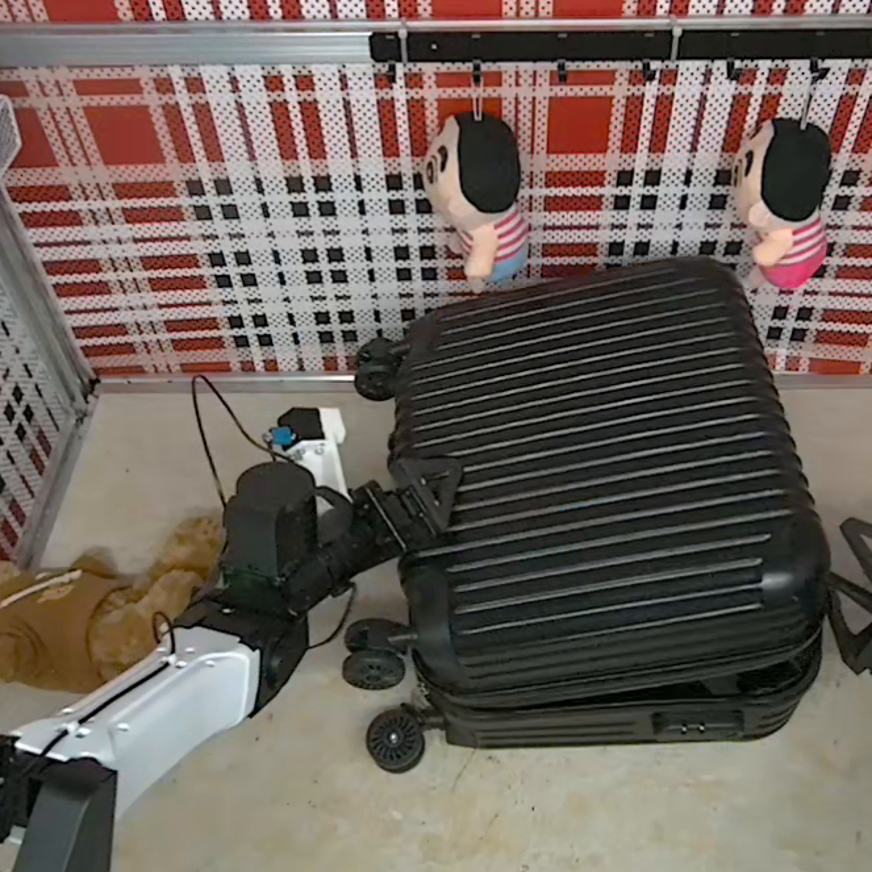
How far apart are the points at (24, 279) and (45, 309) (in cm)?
5.3
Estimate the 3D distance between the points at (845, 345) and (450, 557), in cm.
71.6
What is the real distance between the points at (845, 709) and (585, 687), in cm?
32.4
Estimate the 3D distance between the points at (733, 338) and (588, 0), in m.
0.35
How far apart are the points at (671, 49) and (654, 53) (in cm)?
1.7
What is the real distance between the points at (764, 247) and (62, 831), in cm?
83.6
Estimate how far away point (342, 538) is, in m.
0.77
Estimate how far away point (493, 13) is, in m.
0.92
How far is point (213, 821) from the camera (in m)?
0.89
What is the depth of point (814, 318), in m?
1.24
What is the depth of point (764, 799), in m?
0.90
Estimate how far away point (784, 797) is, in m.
0.90
